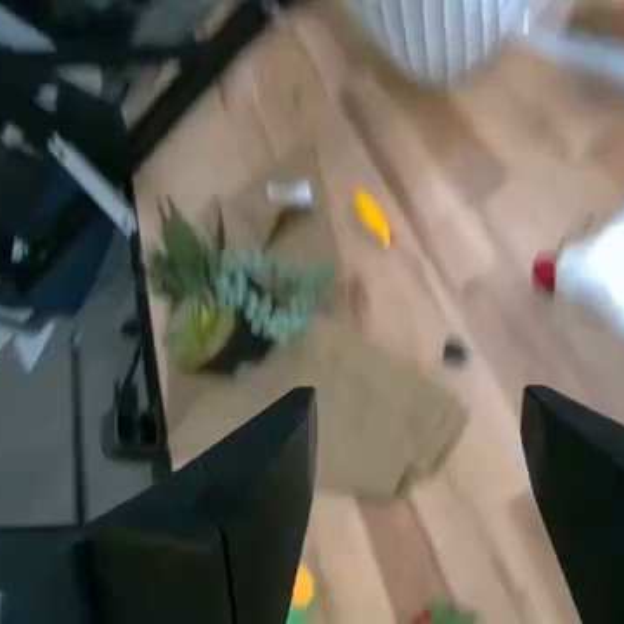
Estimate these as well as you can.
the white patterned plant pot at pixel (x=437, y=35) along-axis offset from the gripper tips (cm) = 38.0
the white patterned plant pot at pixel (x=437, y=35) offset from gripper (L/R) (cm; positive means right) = +3.8
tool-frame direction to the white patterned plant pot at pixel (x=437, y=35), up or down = up
